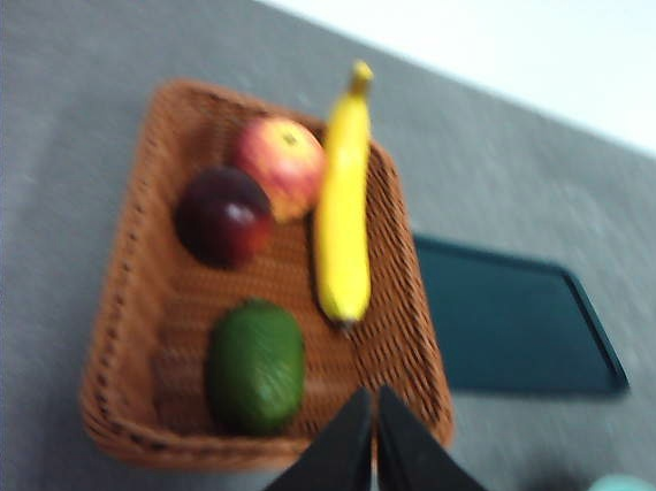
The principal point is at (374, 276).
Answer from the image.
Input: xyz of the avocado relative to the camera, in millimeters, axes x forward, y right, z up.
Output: (274, -63, -47)
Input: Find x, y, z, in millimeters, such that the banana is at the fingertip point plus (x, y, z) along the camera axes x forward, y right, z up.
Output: (265, -24, 72)
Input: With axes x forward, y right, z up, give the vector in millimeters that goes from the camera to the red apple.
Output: (363, -66, 78)
